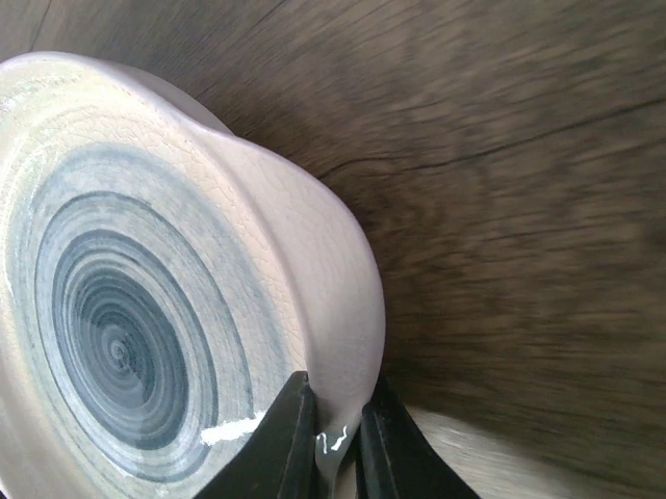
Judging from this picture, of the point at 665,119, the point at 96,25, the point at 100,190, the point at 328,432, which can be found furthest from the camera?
the point at 96,25

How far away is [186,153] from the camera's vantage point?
9.5 centimetres

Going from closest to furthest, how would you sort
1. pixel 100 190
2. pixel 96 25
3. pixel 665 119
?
pixel 665 119 → pixel 100 190 → pixel 96 25

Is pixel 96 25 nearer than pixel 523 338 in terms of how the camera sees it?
No

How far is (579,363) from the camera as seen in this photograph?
7.0cm

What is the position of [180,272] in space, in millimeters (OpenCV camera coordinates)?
(-43, 7, 117)

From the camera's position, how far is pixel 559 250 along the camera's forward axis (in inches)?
2.68

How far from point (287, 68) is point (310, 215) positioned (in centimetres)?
4.2

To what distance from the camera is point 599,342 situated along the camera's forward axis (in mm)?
67

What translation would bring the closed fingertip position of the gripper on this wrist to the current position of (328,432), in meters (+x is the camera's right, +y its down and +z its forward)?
(-0.002, 0.001, -0.016)

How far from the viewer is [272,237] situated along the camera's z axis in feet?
0.27

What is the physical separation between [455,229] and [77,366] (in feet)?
0.52

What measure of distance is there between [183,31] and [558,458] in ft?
0.47

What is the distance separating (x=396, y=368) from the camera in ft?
0.31

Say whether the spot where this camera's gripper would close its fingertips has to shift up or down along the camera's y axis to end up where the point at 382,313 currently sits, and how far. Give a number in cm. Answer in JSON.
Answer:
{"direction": "up", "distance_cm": 2.1}

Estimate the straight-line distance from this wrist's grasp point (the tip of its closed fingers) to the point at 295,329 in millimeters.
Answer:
19

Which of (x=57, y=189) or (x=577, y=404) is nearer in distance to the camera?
(x=577, y=404)

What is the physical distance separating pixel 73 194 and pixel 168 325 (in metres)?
0.06

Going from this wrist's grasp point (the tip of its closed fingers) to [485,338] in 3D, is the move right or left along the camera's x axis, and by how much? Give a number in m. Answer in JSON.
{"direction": "right", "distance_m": 0.029}

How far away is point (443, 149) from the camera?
0.08 m

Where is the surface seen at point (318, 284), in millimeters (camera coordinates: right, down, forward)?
(-2, 7, 79)

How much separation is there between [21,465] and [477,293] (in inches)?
7.87

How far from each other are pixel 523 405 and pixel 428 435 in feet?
0.08

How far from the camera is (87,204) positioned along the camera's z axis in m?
0.13

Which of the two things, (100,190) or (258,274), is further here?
(100,190)

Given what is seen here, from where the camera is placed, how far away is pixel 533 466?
79 mm

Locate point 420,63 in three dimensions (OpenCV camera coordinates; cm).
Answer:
(1.7, -3.5, 7.7)
